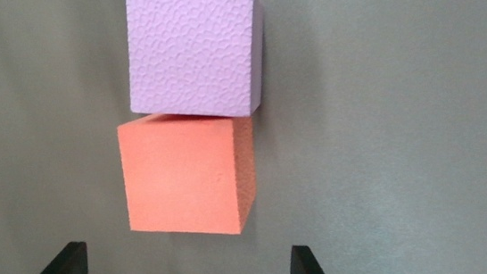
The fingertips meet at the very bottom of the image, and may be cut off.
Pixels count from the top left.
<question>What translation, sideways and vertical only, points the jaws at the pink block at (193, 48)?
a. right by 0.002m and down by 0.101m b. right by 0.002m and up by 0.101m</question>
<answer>b</answer>
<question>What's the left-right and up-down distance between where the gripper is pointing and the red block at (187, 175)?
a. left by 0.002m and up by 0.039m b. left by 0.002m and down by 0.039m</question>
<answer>a</answer>
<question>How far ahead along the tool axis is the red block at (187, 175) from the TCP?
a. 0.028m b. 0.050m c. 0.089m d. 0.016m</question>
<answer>d</answer>
